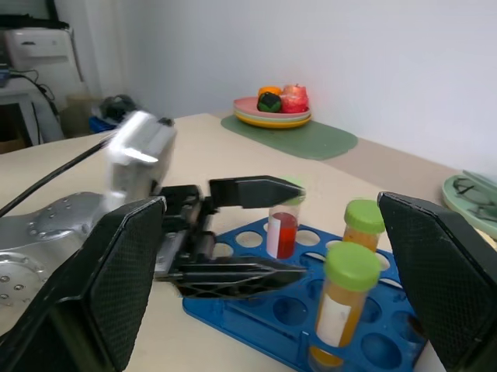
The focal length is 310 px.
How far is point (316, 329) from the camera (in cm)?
22.5
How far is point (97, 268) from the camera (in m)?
0.061
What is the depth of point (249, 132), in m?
0.726
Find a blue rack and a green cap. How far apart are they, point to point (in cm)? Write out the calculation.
Blue rack: at (275, 322), depth ≈ 23.2 cm
Green cap: at (352, 266), depth ≈ 18.3 cm
Offset across the image ≈ 6.9 cm
Depth offset = 23.2 - 18.3 = 4.9 cm
Straight-line distance = √(offset across the image² + depth offset²) = √(6.9² + 4.9²) = 8.5 cm
